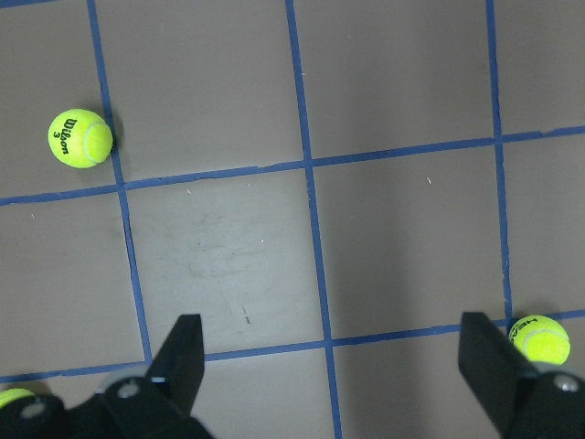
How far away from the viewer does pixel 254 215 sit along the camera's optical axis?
0.542 meters

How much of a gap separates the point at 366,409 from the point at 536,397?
0.526 meters

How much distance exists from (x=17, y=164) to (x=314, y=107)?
378 mm

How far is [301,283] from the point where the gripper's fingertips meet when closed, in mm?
396

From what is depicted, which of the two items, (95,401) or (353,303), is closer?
(95,401)

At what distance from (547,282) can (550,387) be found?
530 millimetres

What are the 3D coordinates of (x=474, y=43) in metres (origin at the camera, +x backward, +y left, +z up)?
(-0.520, -0.213, 0.213)

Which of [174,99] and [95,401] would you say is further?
[174,99]

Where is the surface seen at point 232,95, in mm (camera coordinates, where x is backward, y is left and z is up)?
(-526, 83, 150)

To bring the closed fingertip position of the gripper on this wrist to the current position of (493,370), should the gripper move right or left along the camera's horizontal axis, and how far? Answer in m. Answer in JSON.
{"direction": "right", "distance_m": 0.042}

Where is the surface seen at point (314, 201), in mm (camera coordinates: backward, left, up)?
(-541, -19, 21)

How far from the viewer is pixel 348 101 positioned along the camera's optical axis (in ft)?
1.730

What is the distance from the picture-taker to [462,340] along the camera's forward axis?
0.142 metres

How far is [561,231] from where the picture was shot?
54.7cm

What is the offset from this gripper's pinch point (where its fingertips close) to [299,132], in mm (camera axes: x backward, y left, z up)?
(-372, 12, 145)

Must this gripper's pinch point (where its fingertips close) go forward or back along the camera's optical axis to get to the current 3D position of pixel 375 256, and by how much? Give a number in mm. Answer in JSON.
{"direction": "forward", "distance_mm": 390}

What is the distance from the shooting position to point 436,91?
526 millimetres

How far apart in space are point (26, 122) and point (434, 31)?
20.20 inches

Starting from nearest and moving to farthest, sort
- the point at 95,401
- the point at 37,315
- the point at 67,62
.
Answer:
the point at 95,401, the point at 67,62, the point at 37,315

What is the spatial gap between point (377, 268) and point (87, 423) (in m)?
0.479

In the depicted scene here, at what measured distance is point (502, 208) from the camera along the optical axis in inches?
21.38

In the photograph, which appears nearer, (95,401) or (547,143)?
(95,401)

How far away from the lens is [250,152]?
0.534 meters

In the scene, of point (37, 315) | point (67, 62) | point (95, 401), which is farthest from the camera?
point (37, 315)

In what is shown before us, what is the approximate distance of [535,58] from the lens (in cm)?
52.3

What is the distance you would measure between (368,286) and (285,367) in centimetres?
15.3

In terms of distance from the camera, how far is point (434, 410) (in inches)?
22.54
